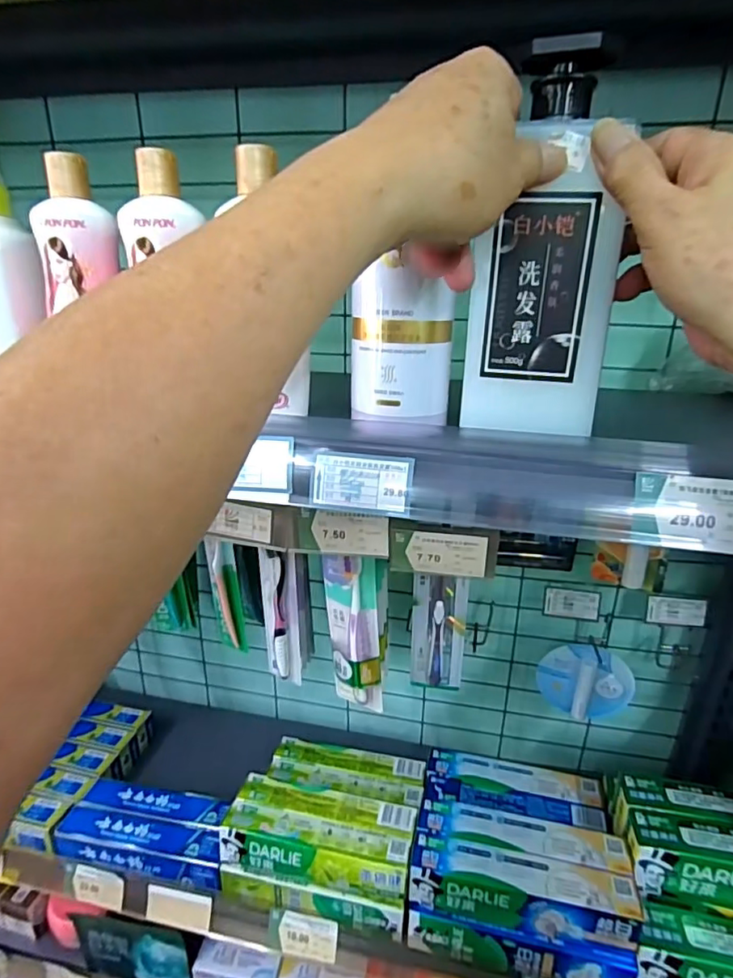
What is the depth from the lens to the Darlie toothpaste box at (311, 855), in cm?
52.9
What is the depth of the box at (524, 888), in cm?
50.0
